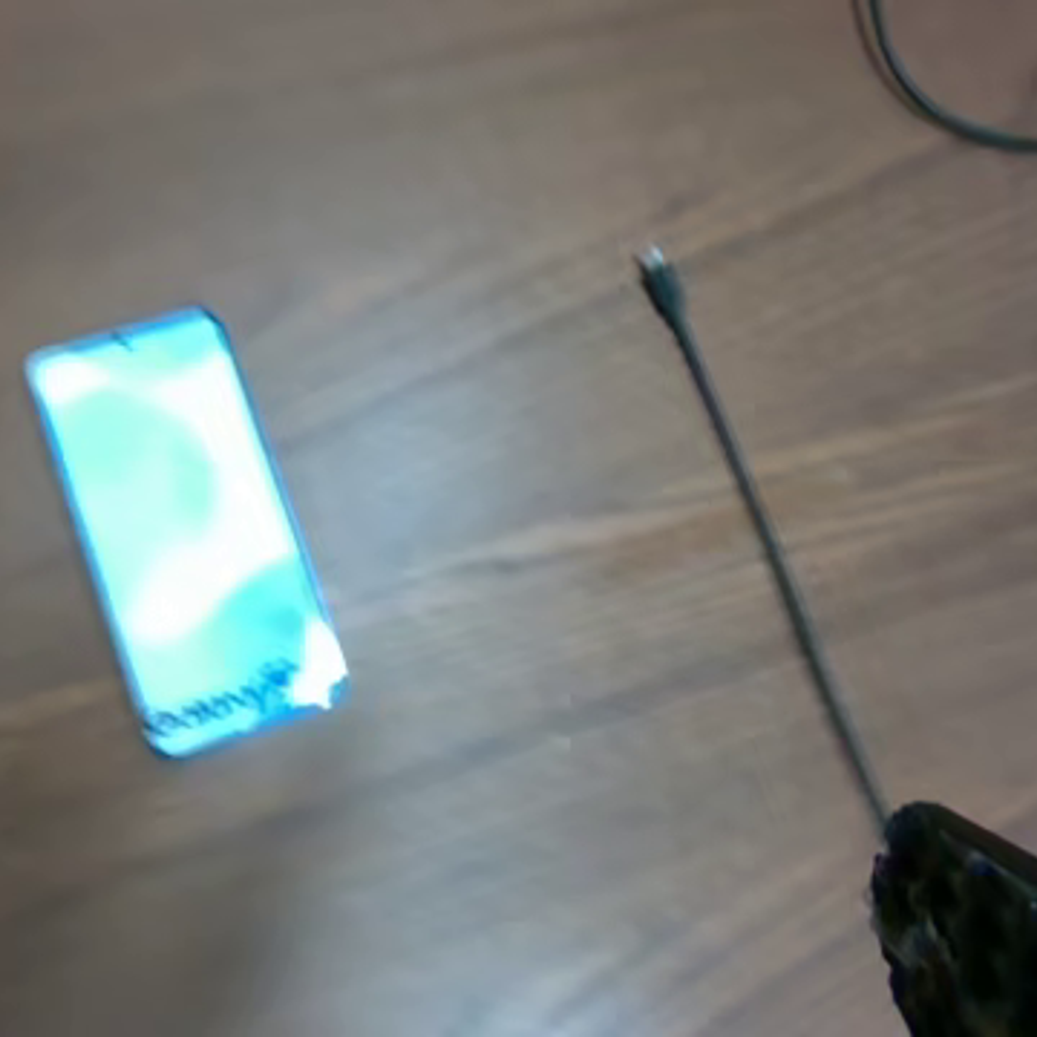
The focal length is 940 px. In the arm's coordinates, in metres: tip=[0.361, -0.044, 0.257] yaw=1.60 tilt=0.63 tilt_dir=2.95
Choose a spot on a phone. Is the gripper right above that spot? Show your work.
Phone: pixel (229, 652)
Where the gripper would land: (272, 719)
Offset right in the picture ~ -0.016 m
Offset up in the picture ~ 0.024 m
Picture right, in the arm's axes = (cos(yaw), sin(yaw)) = (cos(1.60), sin(1.60)) = (-0.029, 1.000)
Picture up, in the arm's axes = (-sin(yaw), cos(yaw)) = (-1.000, -0.029)
Move = offset right * picture right + offset up * picture up = -0.016 * (-0.029, 1.000) + 0.024 * (-1.000, -0.029) = (-0.024, -0.017) m
Goal = tip + move = (0.361, -0.044) + (-0.024, -0.017) = (0.337, -0.061) m
Distance to move = sqrt((-0.024)**2 + (-0.017)**2) = 0.029 m
Lined up (within 0.02 m)? 0.029 >= 0.02, so no
